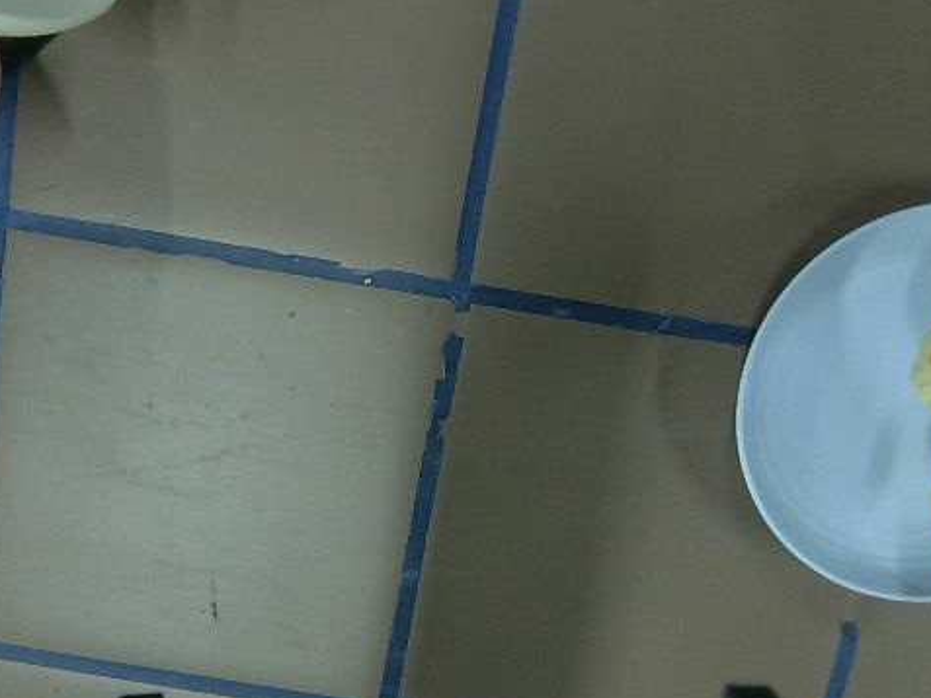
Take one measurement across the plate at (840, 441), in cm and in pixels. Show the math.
Actual span ≈ 18.3 cm
Edges: (835, 581), (874, 221)
Span in the image = √((874 - 835)² + (581 - 221)²) = 362 px
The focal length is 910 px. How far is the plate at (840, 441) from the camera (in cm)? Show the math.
Distance from the camera = focal length · actual span / span in the image = 910 · 18.3 / 362 = 46.0 cm
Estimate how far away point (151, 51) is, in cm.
45.4
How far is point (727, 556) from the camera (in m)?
0.488
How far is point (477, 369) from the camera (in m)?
0.475
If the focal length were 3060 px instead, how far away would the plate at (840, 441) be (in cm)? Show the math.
Distance from the camera = focal length · actual span / span in the image = 3060 · 18.3 / 362 = 154.7 cm
